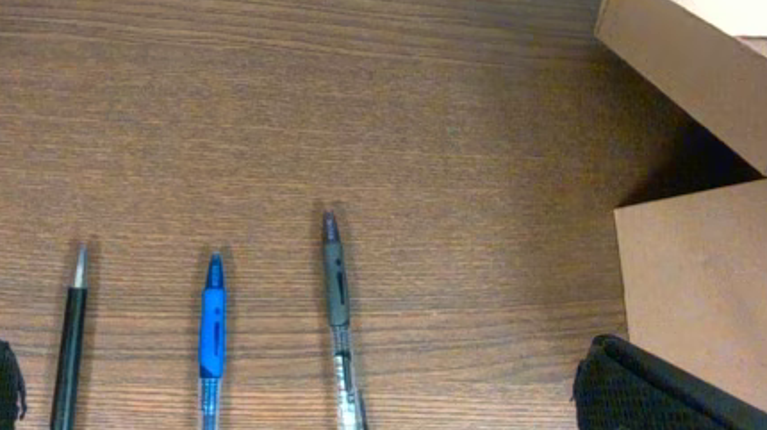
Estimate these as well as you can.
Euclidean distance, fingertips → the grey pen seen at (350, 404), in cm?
Approx. 20.1 centimeters
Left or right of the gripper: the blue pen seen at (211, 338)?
Left
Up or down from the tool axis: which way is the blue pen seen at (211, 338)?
Down
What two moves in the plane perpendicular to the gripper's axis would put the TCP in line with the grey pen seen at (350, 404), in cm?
Right 2.1 centimeters; down 15.4 centimeters
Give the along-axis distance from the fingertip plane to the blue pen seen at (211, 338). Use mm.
Approx. 138 millimeters
